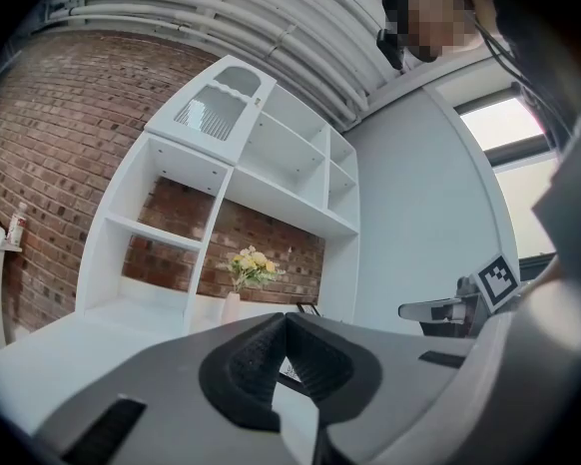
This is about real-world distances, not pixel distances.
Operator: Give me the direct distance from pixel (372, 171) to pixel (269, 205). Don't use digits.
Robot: One thousand sixty-one millimetres
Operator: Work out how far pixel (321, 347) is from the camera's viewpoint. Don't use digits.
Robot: Sixty-eight millimetres
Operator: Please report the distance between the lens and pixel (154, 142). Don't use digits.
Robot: Two hundred eighty-five millimetres
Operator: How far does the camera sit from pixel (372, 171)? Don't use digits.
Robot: One thousand one hundred seventy-four millimetres
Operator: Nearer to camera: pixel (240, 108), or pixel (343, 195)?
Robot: Pixel (240, 108)
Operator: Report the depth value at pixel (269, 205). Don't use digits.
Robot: Six hundred twenty-six millimetres
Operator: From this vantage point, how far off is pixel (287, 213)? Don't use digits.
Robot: Six hundred seventy-seven millimetres
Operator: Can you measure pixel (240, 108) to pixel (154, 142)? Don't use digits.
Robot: Three hundred twenty-one millimetres
